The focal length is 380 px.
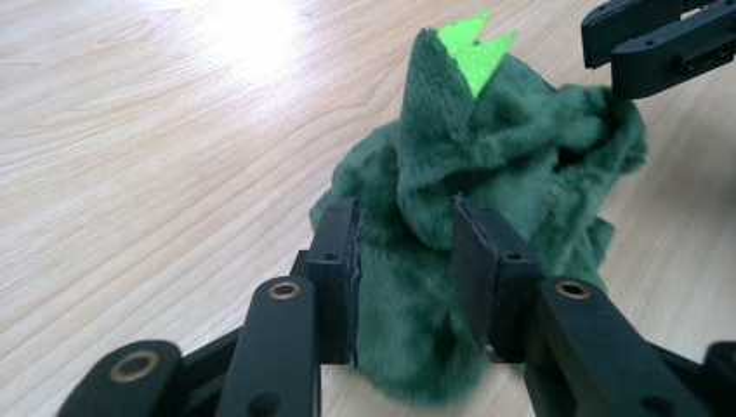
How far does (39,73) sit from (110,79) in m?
0.041

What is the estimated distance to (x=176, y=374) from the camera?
0.056 metres

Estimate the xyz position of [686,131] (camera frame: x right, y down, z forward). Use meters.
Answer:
(0.234, -0.057, 0.274)

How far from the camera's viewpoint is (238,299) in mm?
178

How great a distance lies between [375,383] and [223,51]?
0.235 m

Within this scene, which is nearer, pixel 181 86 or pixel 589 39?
pixel 589 39

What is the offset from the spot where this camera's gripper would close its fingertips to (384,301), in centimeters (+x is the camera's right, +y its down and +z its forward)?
(-0.3, 2.9, 3.4)

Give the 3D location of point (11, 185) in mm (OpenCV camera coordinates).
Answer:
(-186, -12, 195)

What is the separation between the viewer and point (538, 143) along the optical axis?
0.149 m

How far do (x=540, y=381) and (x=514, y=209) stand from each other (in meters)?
0.086

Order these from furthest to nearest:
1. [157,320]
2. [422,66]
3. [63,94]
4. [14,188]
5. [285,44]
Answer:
1. [285,44]
2. [63,94]
3. [14,188]
4. [157,320]
5. [422,66]

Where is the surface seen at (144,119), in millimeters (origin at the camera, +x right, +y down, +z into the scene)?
(-135, -54, 226)

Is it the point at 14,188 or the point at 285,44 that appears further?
the point at 285,44

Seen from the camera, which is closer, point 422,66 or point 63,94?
point 422,66

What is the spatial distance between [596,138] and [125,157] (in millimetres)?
241

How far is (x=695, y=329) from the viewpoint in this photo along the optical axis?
19.6cm

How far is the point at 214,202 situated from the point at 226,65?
11.0 centimetres

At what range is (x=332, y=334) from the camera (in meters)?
0.077

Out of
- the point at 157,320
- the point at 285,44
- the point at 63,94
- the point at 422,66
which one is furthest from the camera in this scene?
the point at 285,44

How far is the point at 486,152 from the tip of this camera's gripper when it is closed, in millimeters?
52

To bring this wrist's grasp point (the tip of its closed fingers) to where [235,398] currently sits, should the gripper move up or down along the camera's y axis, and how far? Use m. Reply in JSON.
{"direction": "down", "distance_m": 0.017}

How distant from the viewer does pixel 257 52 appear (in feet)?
0.872

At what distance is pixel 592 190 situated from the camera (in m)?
0.156

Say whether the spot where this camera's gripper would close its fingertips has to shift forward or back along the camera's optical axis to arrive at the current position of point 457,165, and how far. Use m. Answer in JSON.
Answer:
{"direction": "forward", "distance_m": 0.025}

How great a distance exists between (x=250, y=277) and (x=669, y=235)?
0.243m

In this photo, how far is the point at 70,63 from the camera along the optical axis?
242 millimetres

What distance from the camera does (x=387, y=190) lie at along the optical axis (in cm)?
15.1
